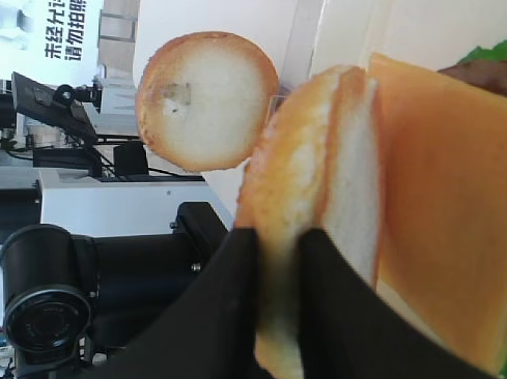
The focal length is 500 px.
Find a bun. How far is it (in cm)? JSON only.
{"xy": [207, 87], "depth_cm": 31.7}
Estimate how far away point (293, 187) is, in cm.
11.5
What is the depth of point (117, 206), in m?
0.964
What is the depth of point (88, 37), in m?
2.682
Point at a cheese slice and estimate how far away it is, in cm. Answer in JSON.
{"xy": [481, 164], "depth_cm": 14.9}
